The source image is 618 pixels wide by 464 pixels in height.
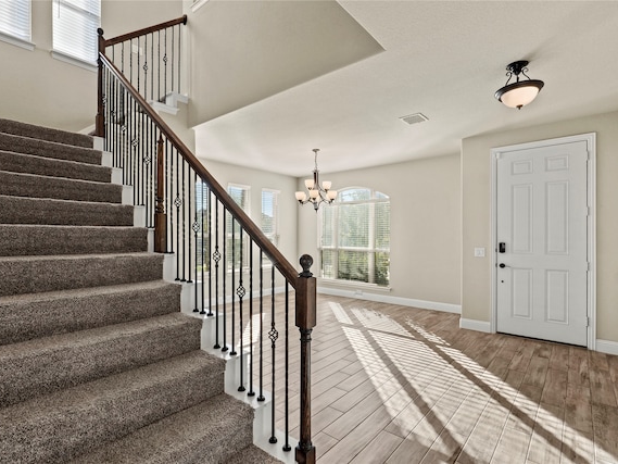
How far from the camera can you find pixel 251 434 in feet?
5.82

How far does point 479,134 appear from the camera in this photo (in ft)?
15.8

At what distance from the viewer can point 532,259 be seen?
14.6 ft

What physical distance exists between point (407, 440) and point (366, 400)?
1.77ft

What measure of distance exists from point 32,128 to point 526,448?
458cm

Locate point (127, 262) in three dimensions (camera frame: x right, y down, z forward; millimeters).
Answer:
(-1222, 204, 2234)

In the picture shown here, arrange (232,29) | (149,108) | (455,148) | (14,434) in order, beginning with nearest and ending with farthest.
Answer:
(14,434)
(149,108)
(232,29)
(455,148)

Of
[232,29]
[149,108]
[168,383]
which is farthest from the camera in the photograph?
[232,29]

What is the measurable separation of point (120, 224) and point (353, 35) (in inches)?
99.5

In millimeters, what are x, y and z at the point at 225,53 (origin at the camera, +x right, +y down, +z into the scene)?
(-1036, -2198, 4143)

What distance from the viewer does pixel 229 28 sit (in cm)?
408

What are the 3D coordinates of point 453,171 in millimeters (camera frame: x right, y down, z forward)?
(2488, -1053, 5959)

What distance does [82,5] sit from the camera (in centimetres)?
444

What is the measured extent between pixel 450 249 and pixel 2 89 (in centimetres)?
671

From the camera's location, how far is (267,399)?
6.26 ft

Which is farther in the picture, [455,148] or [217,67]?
[455,148]

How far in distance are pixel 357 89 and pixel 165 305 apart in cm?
266

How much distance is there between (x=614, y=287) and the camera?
13.1 feet

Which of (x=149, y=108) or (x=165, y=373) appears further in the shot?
(x=149, y=108)

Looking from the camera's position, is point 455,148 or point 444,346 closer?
point 444,346

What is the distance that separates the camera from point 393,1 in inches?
86.7

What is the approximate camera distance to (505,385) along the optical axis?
3101 millimetres

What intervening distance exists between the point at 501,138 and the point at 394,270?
293 cm
